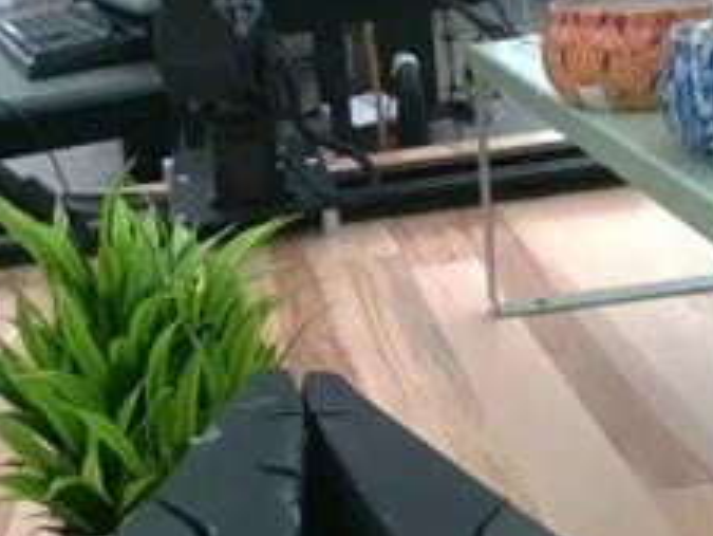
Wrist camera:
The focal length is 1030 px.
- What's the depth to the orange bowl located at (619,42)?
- Somewhere near 0.389 m.
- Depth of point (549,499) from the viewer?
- I'd say 0.432 m.
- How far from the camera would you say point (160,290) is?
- About 0.320 m from the camera.
